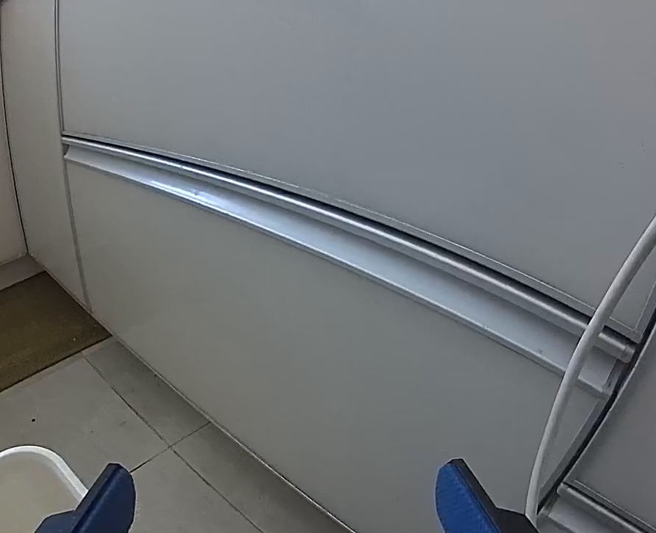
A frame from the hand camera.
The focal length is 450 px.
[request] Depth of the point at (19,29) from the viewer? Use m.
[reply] 0.613
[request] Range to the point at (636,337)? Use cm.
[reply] 20.0
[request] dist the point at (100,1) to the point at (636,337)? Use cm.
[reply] 59.5
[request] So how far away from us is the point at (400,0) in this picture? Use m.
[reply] 0.233
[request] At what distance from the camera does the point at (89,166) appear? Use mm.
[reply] 545
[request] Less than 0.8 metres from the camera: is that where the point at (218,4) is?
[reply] Yes
